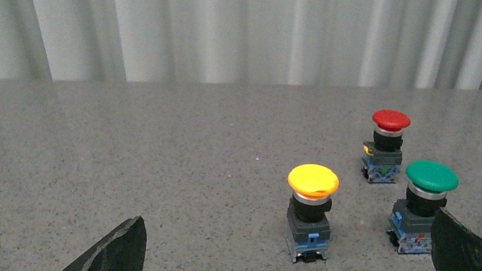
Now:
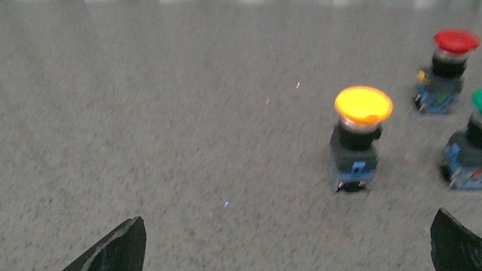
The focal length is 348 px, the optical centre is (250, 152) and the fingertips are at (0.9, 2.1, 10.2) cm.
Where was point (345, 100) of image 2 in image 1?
[296, 177]
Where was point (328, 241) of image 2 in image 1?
out of view
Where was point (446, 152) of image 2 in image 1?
[392, 219]
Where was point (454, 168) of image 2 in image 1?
[399, 234]
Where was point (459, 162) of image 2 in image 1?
[403, 229]
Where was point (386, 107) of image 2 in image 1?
[333, 181]
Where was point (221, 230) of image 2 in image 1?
out of view
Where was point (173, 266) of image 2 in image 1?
out of view
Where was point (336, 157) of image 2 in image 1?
[292, 229]
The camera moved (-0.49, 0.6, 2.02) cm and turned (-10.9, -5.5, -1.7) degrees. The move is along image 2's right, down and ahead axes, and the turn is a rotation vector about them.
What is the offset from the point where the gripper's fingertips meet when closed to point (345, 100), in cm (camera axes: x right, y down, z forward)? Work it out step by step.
Match in image 1: (296, 177)
Lens distortion: small
Corrected for the turn = (296, 177) rotated by (10.9, 5.5, 1.7) degrees = (331, 112)
Parallax in x = 331 − 345 = -14 px
Pixels from centre = 331 − 250 = 81 px
Depth = (focal length × move right − pixels from centre × move ahead) / parallax = (348 × (-0.49) − 81 × 2.02) / (-14) = (-170.52 − 163.62) / (-14) = -334.14 / (-14) = 23.9 cm
Right of the camera = (x − centre x) × depth / focal length = (345 − 250) × 23.9 / 348 = 6.5 cm
Down from the camera = (y − centre y) × depth / focal length = (100 − 152) × 23.9 / 348 = -3.6 cm
From the fingertips = (right, down, depth) − fingertips = (6.5, -3.6, 23.9) − (0.9, 2.1, 10.2) = (5.6, -5.7, 13.7) cm
Between the fingers? no
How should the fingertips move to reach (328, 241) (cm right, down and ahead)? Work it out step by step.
Match in image 1: out of view, so can't triangulate
Depth ≈ 23.5 cm
Right of the camera = (x − centre x) × depth / focal length = (328 − 250) × 23.5 / 348 = 5.3 cm
Down from the camera = (y − centre y) × depth / focal length = (241 − 152) × 23.5 / 348 = 6.0 cm
From the fingertips = (right, down, depth) − fingertips = (5.3, 6.0, 23.5) − (0.9, 2.1, 10.2) = (4.4, 3.9, 13.3) cm
Between the fingers? no
